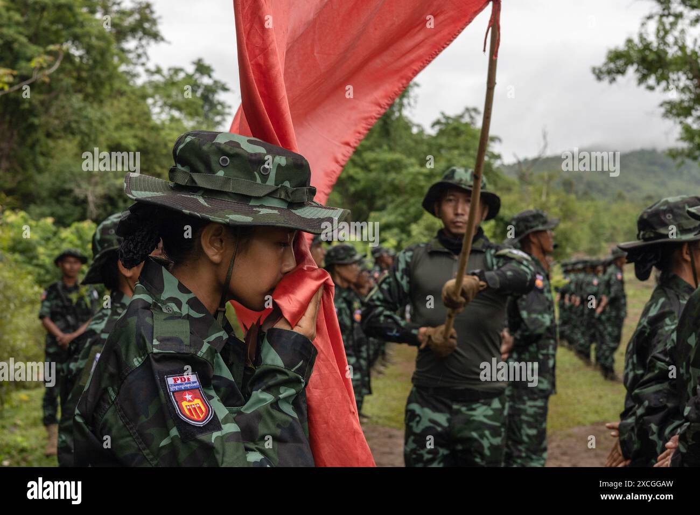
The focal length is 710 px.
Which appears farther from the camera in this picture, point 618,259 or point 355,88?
point 618,259

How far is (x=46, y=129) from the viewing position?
27562mm

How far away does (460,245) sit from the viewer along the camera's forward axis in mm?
5023

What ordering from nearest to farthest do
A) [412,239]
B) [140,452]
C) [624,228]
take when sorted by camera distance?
[140,452], [412,239], [624,228]

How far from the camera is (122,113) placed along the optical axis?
108 ft

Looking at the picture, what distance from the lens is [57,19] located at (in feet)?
86.2

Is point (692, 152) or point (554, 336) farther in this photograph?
point (692, 152)

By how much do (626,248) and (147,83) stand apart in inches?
1484

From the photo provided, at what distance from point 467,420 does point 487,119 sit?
2495mm

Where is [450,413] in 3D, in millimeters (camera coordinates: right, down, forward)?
(663, 1027, 4668)

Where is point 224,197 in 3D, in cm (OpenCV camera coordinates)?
(-37, -18, 212)

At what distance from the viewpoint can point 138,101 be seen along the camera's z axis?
34.8 m

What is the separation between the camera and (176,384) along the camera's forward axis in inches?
76.0

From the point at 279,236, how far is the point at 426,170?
26105 millimetres

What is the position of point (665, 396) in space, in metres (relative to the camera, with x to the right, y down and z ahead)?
(1.49, 0.66, 3.35)

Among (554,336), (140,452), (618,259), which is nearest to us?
(140,452)

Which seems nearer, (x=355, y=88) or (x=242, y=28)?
(x=242, y=28)

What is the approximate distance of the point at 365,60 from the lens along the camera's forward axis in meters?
3.15

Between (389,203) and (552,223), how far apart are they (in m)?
25.4

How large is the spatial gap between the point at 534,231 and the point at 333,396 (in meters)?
5.89

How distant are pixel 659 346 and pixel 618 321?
39.5ft

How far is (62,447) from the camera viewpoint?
4.96m

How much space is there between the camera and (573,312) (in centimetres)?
2012
